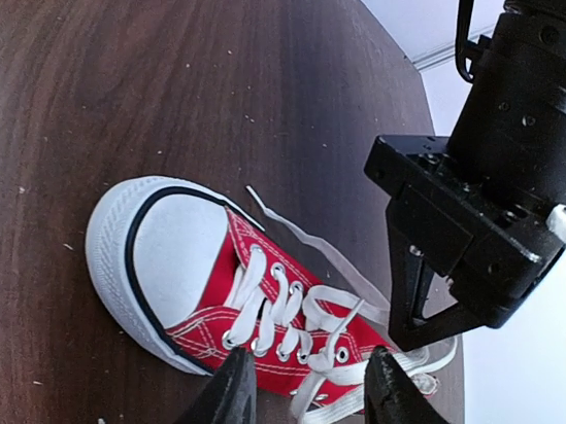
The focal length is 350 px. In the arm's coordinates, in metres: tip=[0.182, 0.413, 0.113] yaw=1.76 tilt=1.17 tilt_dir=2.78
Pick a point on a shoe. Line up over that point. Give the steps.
Shoe: pixel (190, 275)
Spot straight below the gripper: (190, 353)
Gap right in the picture ≈ -0.008 m
Gap up in the picture ≈ 0.032 m
Picture right, in the arm's axes = (cos(yaw), sin(yaw)) = (cos(1.76), sin(1.76)) = (-0.188, 0.982)
Picture up, in the arm's axes = (-sin(yaw), cos(yaw)) = (-0.982, -0.188)
Move = gap right × picture right + gap up × picture up = -0.008 × (-0.188, 0.982) + 0.032 × (-0.982, -0.188) = (-0.030, -0.014) m
Goal = tip + move = (0.182, 0.413) + (-0.030, -0.014) = (0.152, 0.399) m
Length of the move = √((-0.030)² + (-0.014)²) = 0.033 m
Lined up before the move (within 0.02 m)? 0.033 ≥ 0.02, so no
